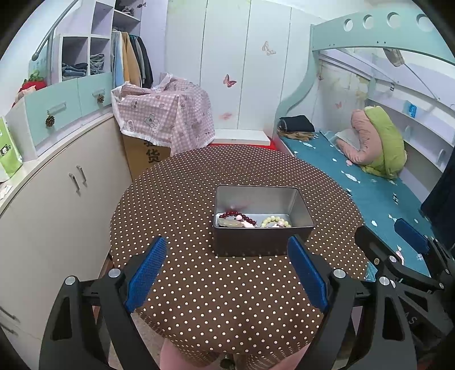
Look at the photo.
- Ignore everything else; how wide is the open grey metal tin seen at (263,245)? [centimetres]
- It measures about 11.9 centimetres.
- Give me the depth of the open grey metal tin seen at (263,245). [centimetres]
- It's about 24.5 centimetres away.
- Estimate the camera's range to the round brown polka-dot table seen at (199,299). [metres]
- About 0.203 metres.
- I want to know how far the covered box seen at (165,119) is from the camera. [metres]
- Depth: 0.916 metres.
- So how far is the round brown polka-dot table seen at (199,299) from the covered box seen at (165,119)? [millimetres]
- That's roughly 962 millimetres.
